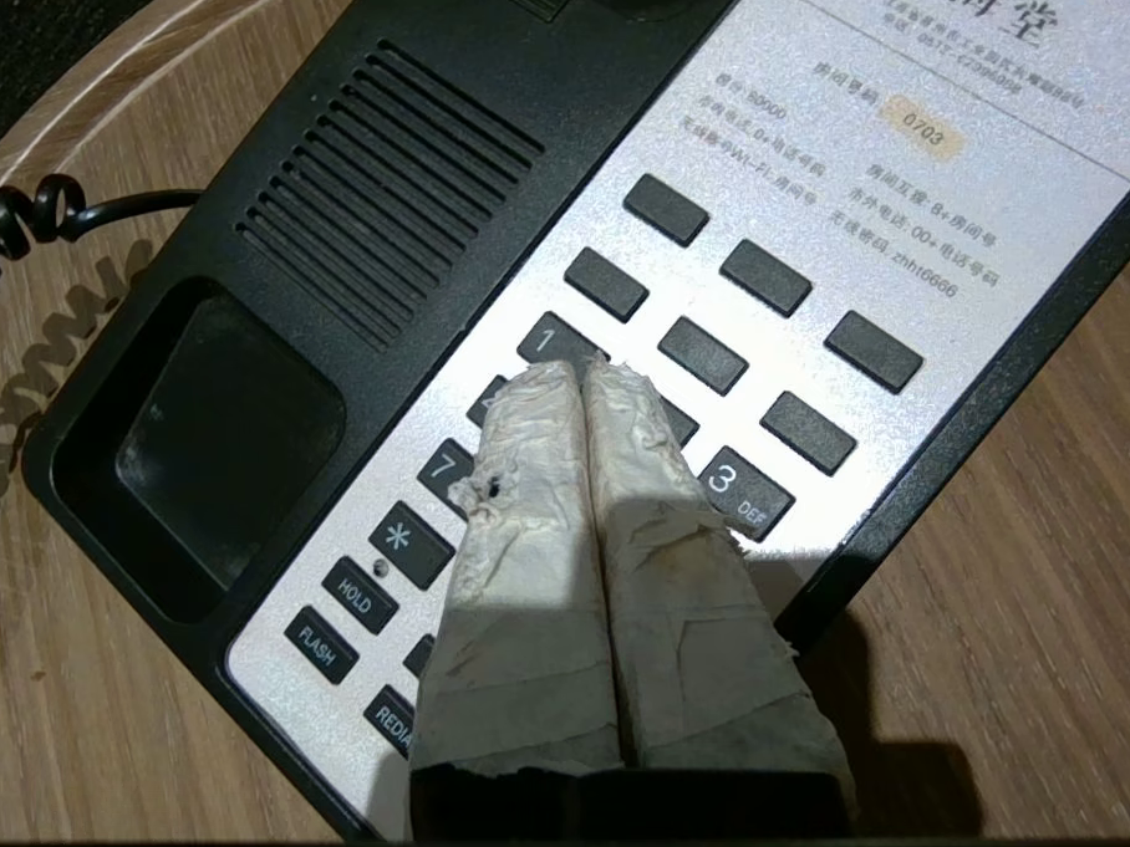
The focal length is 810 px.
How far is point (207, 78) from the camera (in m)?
0.23
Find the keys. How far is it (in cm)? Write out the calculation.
Position in the image: (707, 357)
Edges: (668, 330), (736, 380)
Apparent size = sqrt((736 - 668)**2 + (380 - 330)**2) = 84 px
True size ~ 1.5 cm
Distance = focal length * true size / apparent size = 810 * 1.5 / 84 = 14.5 cm
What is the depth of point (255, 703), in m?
0.16
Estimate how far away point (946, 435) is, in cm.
12.9
